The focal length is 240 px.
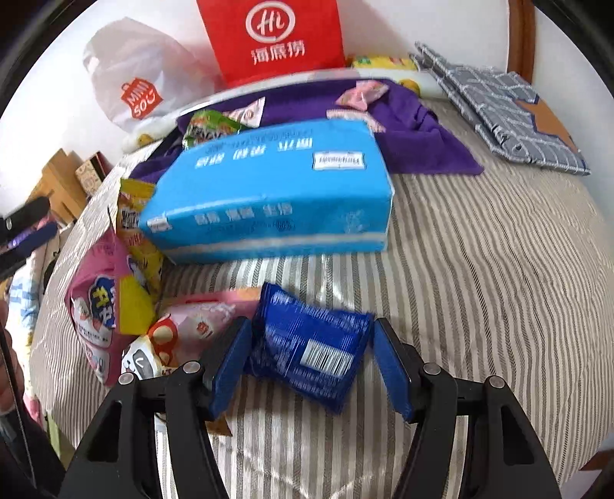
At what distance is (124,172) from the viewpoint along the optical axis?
1.057 ft

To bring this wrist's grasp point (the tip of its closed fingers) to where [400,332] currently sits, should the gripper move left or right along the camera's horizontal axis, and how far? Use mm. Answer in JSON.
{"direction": "right", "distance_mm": 47}

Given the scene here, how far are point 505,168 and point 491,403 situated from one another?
255mm

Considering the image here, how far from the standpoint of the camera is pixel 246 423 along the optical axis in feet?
0.33

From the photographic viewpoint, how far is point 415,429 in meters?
0.09

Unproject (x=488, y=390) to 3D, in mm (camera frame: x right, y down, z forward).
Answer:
(59, 43, 53)

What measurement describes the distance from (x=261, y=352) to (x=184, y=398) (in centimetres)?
5.0

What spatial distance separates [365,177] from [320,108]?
0.23 metres

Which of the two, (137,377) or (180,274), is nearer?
(137,377)

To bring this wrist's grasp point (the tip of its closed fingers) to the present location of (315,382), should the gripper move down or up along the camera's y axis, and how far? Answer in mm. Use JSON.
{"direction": "down", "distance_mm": 18}

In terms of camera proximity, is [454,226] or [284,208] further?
[454,226]

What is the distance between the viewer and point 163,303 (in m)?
0.15

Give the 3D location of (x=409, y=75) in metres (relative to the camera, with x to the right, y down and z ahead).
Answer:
(0.158, -0.303, 0.271)

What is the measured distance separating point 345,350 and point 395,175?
15.7cm

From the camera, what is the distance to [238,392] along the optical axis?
0.368 ft

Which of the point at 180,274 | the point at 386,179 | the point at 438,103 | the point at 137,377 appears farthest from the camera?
the point at 438,103

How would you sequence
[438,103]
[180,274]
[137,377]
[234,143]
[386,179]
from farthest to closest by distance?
[438,103] → [180,274] → [234,143] → [386,179] → [137,377]

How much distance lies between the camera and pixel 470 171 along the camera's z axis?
0.18m

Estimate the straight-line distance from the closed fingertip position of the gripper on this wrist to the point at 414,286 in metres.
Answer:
0.06

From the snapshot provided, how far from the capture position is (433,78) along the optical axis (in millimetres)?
265

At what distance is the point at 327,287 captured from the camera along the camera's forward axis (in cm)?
13.9

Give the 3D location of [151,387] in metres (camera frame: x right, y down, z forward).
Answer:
(-0.056, 0.044, 0.060)

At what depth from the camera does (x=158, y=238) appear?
5.23 inches

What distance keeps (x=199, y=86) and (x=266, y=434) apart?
51.9 centimetres

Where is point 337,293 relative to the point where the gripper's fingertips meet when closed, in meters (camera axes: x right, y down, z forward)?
(0.014, -0.018, 0.007)

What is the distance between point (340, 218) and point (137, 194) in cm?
13.7

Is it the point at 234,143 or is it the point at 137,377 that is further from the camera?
the point at 234,143
